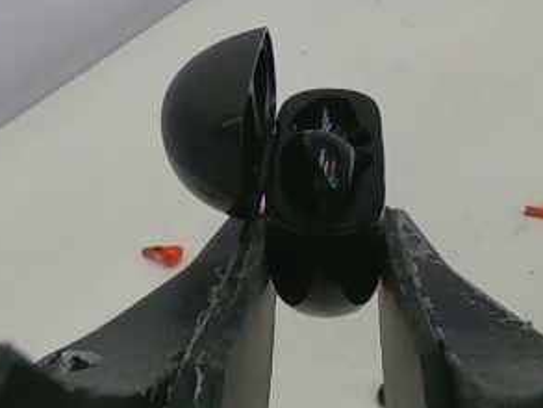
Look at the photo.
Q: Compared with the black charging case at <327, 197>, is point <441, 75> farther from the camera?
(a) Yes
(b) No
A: (a)
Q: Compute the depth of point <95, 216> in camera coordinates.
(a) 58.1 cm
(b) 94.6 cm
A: (a)
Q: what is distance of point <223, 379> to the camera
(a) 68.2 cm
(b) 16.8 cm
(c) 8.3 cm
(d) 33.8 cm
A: (c)
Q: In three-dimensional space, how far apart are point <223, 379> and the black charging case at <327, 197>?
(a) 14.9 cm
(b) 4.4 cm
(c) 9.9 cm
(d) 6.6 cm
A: (b)
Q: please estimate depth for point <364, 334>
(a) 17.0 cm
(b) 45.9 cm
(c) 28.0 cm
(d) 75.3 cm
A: (b)
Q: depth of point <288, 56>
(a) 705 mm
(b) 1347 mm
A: (a)
